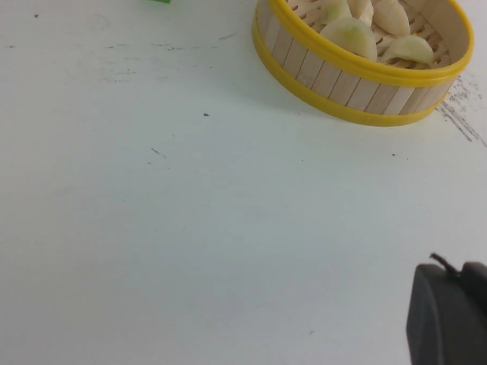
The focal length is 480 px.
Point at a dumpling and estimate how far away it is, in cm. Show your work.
Pixel: (391, 20)
Endpoints: (381, 27), (403, 9)
Apparent span = sqrt((403 - 381)**2 + (27 - 9)**2) = 28 px
Physical span ~ 3.1 cm
Depth = focal length * physical span / apparent span = 480 * 3.1 / 28 = 53.1 cm
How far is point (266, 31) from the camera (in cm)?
45.4
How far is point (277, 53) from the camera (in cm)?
44.7
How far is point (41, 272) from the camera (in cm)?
29.4
